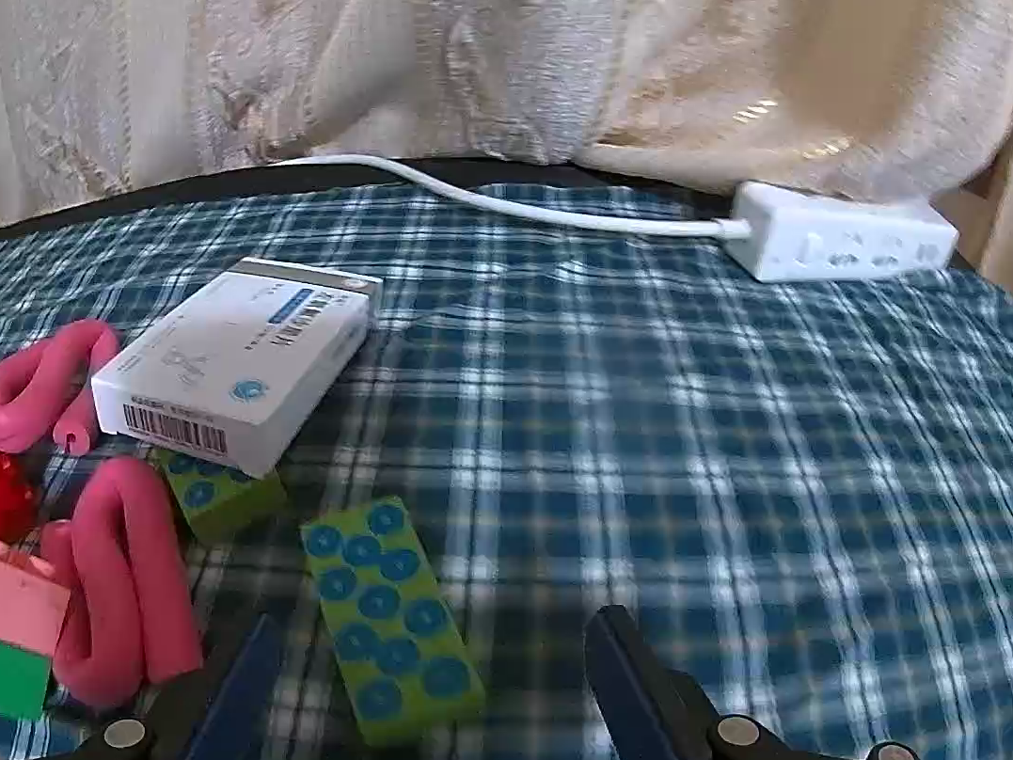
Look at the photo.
Left or right: which way does the green dotted block at (397,645) travel to reach the white power strip in this shot?
right
What horizontal direction, left or right, takes the white box at (225,377) to the white power strip in this picture?
right
Is the white box at (225,377) down or up from the green dotted block at (397,645), going by the image?
up
With the white box at (225,377) as the fixed target, is the white power strip moved down or up in the image?
down
Considering only width, is the green dotted block at (397,645) narrow enough to pass between fingers opened to 1.6 cm? Reply YES or NO.
NO.
Versus the white box at (225,377), is the white power strip closer or farther in camera depth?
farther
Which way does the green dotted block at (397,645) need to move relative to the camera to reach the white power strip, farther or closer?
farther
